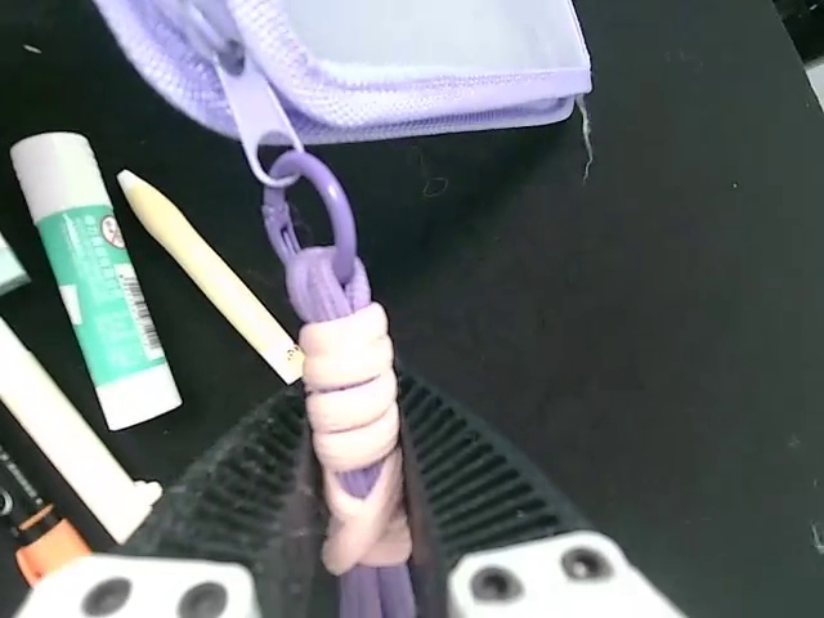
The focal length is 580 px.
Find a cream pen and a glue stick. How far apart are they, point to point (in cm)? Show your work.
Cream pen: pixel (159, 215), depth: about 17.9 cm
Glue stick: pixel (56, 166), depth: about 16.0 cm
Gap across the image: about 2.3 cm
Depth gap = 17.9 - 16.0 = 1.9 cm
Straight-line distance = sqrt(gap across the image^2 + depth gap^2) = sqrt(2.3^2 + 1.9^2) = 3.0 cm
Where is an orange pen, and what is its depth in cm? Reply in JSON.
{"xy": [49, 541], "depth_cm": 16.0}
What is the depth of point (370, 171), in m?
0.214
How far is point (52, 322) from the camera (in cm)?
16.6
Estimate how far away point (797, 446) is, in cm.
30.0
